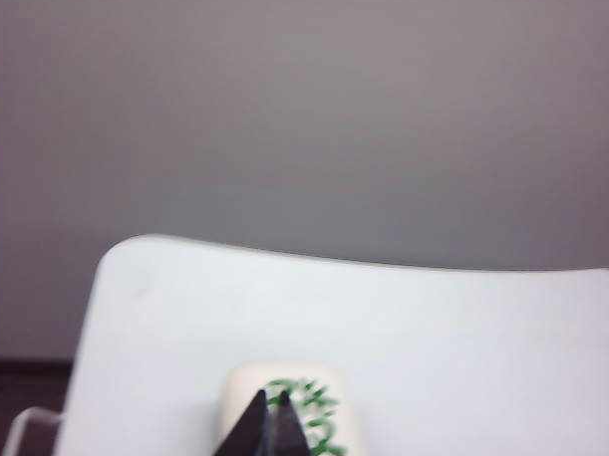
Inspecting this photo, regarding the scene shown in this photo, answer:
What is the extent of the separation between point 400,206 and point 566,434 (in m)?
0.552

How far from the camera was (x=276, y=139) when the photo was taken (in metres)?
0.763

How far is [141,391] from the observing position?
0.331 metres

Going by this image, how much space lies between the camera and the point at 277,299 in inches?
17.74

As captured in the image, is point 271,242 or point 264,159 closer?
point 264,159

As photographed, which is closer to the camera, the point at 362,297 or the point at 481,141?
the point at 362,297

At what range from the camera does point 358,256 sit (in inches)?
37.83

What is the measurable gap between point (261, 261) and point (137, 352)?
0.561 ft

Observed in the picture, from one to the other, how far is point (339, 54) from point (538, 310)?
17.88 inches

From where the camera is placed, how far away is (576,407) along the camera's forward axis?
416 millimetres

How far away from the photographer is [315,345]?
16.04 inches

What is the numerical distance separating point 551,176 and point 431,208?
24.8 cm

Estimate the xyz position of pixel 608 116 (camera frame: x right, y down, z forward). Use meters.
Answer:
(0.563, -0.206, 0.829)

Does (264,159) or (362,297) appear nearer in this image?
(362,297)

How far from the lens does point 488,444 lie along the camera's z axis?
360 millimetres

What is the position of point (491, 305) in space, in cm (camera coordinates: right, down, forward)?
(21.7, 9.0, 52.2)

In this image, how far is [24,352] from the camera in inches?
39.56

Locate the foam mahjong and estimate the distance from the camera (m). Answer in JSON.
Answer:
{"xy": [326, 409], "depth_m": 0.282}
